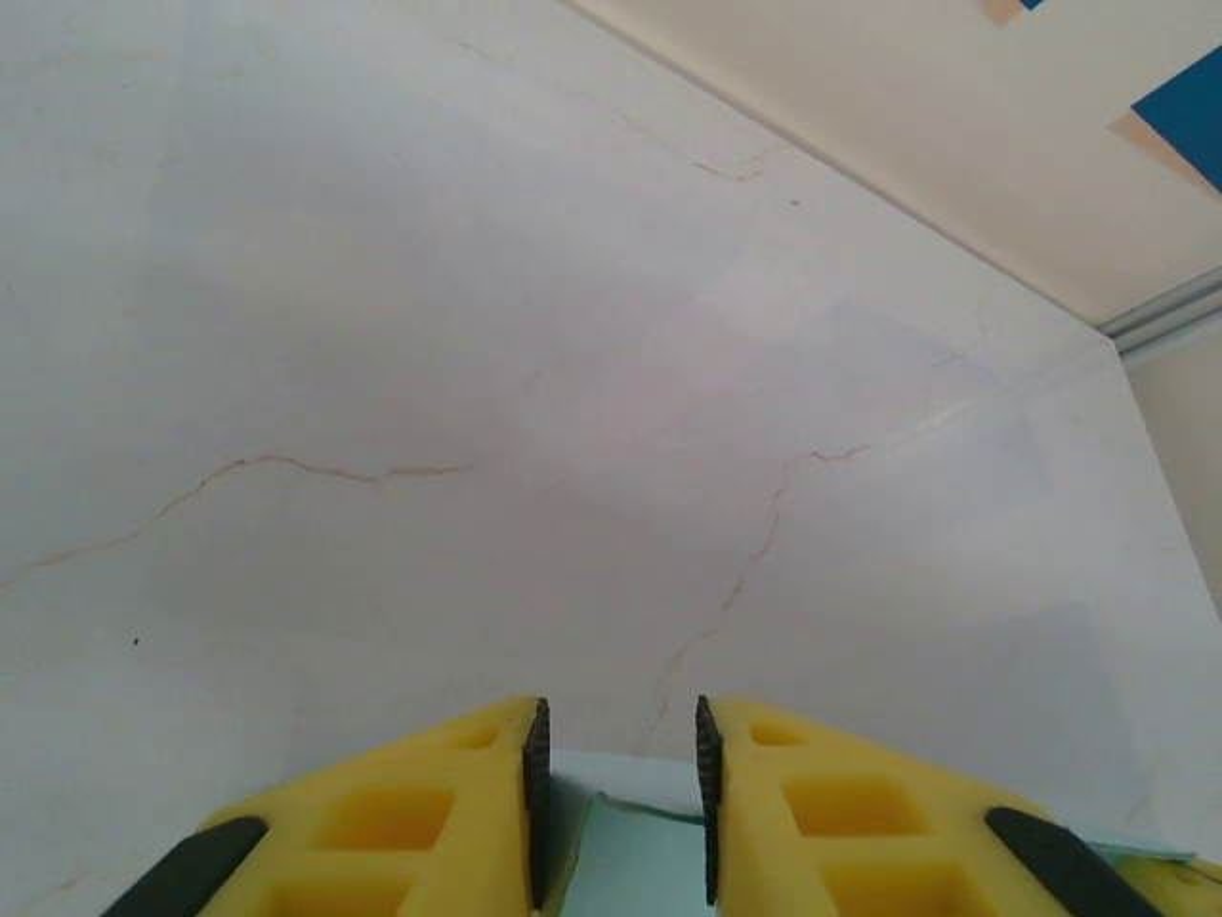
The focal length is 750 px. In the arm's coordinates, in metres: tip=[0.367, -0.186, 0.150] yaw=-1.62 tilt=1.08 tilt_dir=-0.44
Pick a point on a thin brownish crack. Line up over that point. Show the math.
Thin brownish crack: pixel (52, 558)
Spot straight below the gripper: (318, 807)
Error right in the picture: about -0.073 m
Error up in the picture: about 0.051 m
Picture right, in the arm's axes = (cos(yaw), sin(yaw)) = (cos(-1.62), sin(-1.62)) = (-0.049, -0.999)
Picture up, in the arm's axes = (-sin(yaw), cos(yaw)) = (0.999, -0.049)
Move = error right * picture right + error up * picture up = -0.073 * (-0.049, -0.999) + 0.051 * (0.999, -0.049) = (0.055, 0.070) m
New position = tip + move = (0.367, -0.186) + (0.055, 0.070) = (0.422, -0.116) m
Distance to move = sqrt(0.055^2 + 0.070^2) = 0.089 m
Lined up before the move (within 0.02 m)? 0.089 >= 0.02, so no
